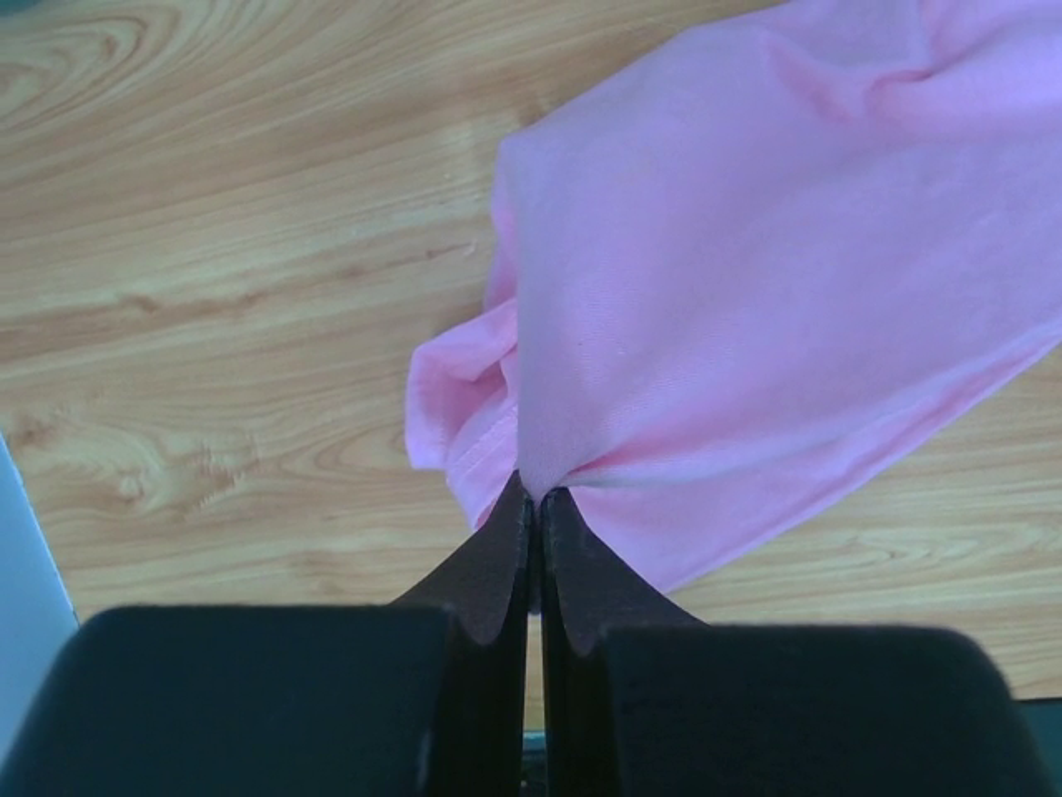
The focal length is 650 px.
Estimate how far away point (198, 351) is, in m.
0.32
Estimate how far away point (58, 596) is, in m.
0.37
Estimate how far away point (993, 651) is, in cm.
29.0
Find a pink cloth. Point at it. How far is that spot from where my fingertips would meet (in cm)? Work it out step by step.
Where the fingertips would meet: at (537, 492), depth ≈ 14.9 cm
Pink cloth: at (780, 253), depth ≈ 24.8 cm
Ahead = object depth - fingertip depth = 24.8 - 14.9 = 9.9 cm
Right of the fingertips ≈ 9.3 cm
Down from the fingertips ≈ -7.8 cm
Straight-line distance = sqrt(ahead^2 + right^2 + down^2) = sqrt(9.9^2 + 9.3^2 + (-7.8)^2) = 15.7 cm
